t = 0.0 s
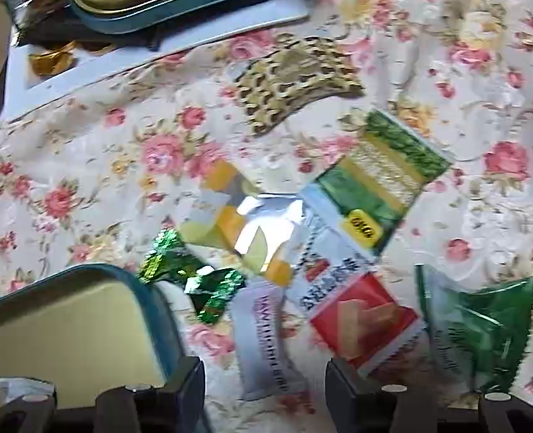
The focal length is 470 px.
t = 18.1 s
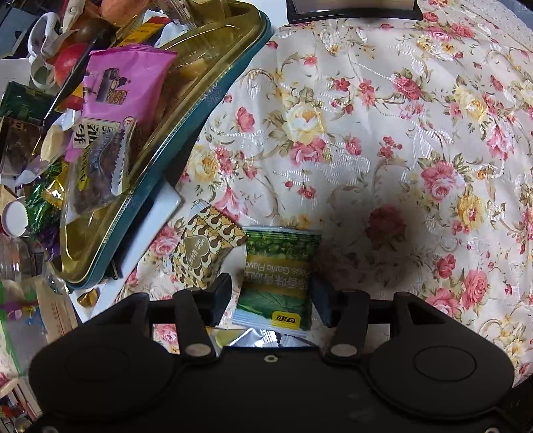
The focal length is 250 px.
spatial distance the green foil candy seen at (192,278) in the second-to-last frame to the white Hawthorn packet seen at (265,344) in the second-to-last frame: 0.053m.
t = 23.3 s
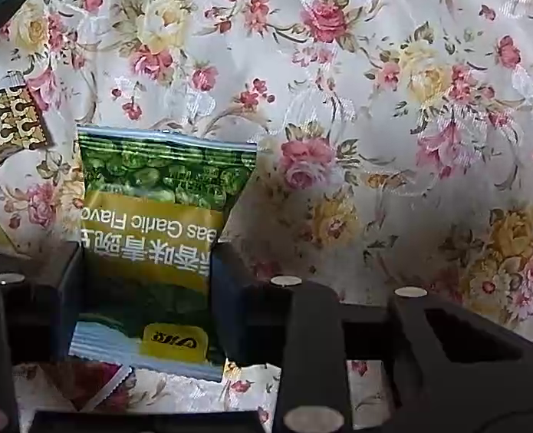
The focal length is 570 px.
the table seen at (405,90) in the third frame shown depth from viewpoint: 0.272m.
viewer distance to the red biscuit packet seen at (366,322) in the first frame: 0.230m.
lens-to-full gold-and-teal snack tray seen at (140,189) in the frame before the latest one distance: 0.161m.
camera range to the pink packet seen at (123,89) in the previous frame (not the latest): 0.142m.
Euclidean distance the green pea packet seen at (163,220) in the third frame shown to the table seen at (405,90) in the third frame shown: 0.171m.
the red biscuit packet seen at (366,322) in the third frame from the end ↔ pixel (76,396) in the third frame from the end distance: 0.182m.
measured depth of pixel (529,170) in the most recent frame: 0.262m.
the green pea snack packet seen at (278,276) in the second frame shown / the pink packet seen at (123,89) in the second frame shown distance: 0.177m.
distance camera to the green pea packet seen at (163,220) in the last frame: 0.143m.
